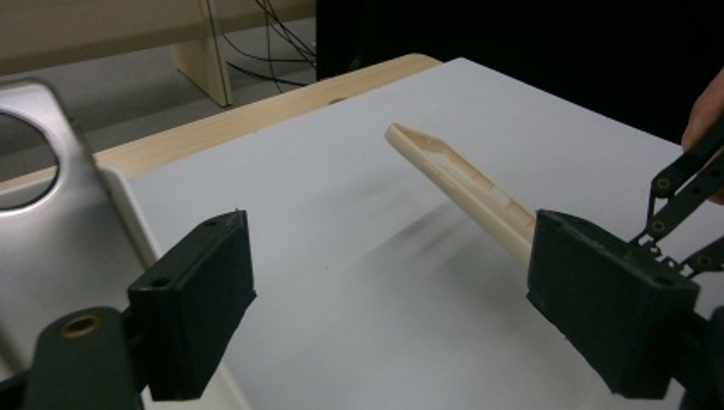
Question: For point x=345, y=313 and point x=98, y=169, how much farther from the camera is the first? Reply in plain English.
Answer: Depth-wise, point x=345, y=313 exceeds point x=98, y=169 by 4.9 cm.

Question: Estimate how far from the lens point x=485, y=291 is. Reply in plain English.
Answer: The scene depth at point x=485, y=291 is 28.7 cm.

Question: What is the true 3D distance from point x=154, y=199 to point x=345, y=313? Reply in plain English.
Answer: The 3D distance between point x=154, y=199 and point x=345, y=313 comes to 20.9 cm.

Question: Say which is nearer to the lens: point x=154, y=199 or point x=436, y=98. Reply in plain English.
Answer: From the camera's viewpoint, the closer of point x=154, y=199 and point x=436, y=98 is point x=154, y=199.

